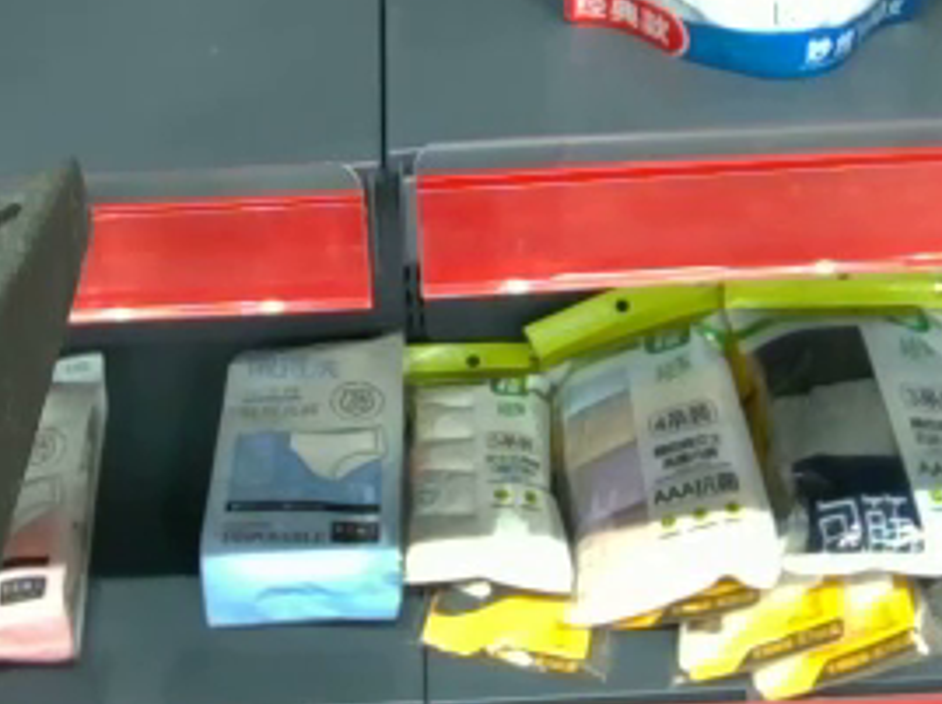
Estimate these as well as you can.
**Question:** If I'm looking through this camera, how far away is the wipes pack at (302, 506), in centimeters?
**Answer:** 71.5 cm

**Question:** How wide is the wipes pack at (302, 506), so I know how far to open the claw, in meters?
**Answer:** 0.115 m

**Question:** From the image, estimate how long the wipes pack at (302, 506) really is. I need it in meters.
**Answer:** 0.180 m

